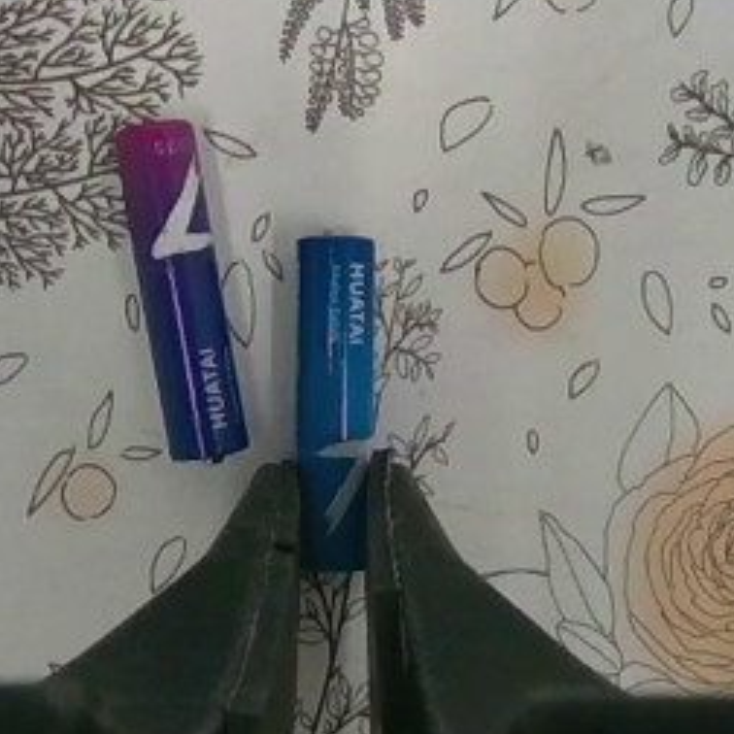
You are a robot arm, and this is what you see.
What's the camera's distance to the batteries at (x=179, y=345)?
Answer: 14.4 centimeters
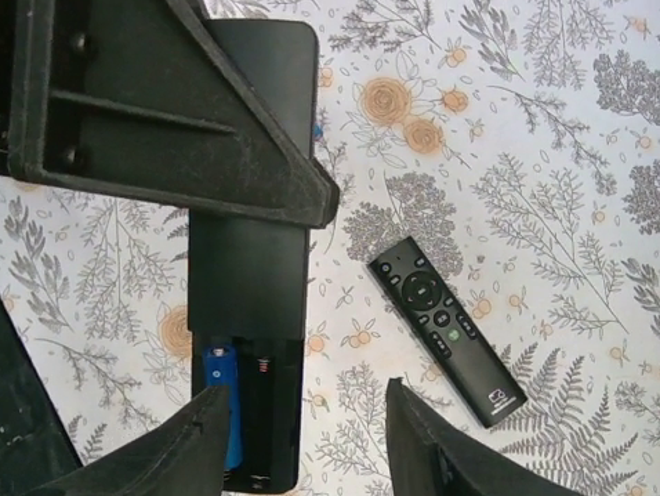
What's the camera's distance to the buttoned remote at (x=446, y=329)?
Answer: 40.2 centimeters
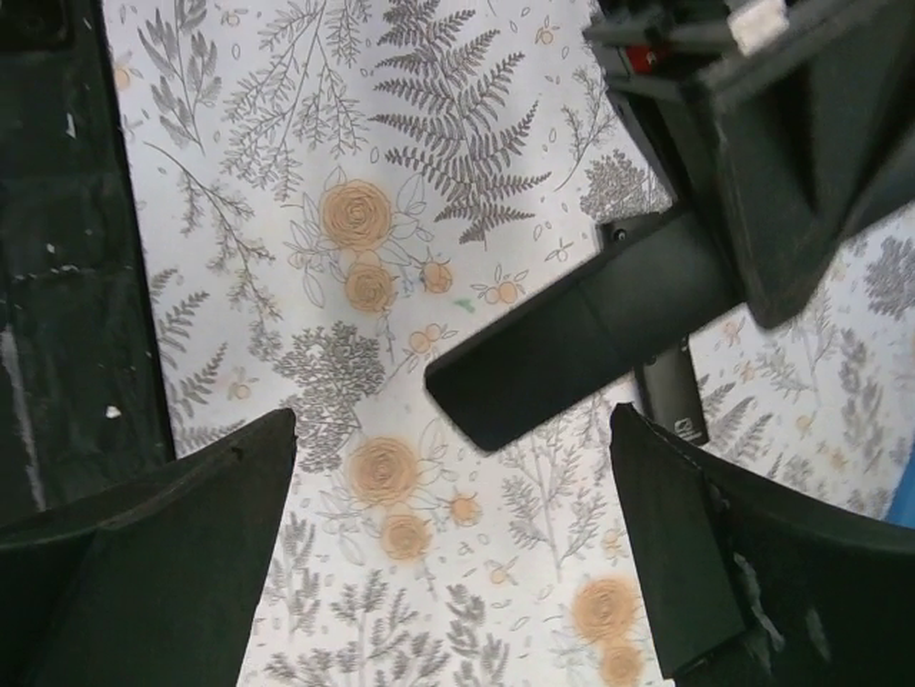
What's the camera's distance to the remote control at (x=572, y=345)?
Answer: 16.9 centimeters
